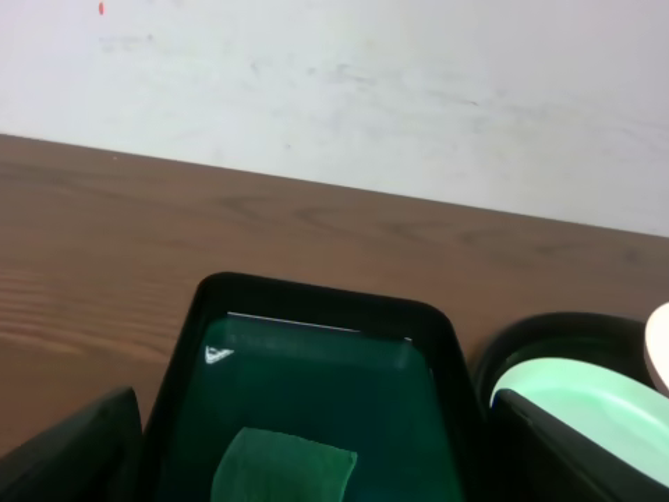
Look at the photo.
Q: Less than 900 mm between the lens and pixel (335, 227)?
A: Yep.
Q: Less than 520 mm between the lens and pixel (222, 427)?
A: Yep.
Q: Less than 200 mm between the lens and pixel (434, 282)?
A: Nope.
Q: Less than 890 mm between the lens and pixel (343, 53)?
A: Yep.
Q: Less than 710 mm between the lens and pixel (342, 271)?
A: Yep.
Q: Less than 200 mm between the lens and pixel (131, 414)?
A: Yep.
